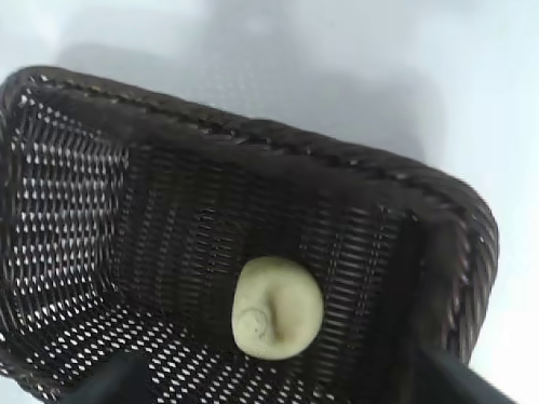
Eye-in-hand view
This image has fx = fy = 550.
How much jaw opening does the pastry require?
a) 1.6 centimetres b) 3.0 centimetres c) 5.7 centimetres d) 10.7 centimetres
c
Tell me which of the whole basket and the tabletop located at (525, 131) is more distant from the lens.
a) the whole basket b) the tabletop
a
Report the depth value at the pastry.
a) 48.9 centimetres b) 33.8 centimetres
b
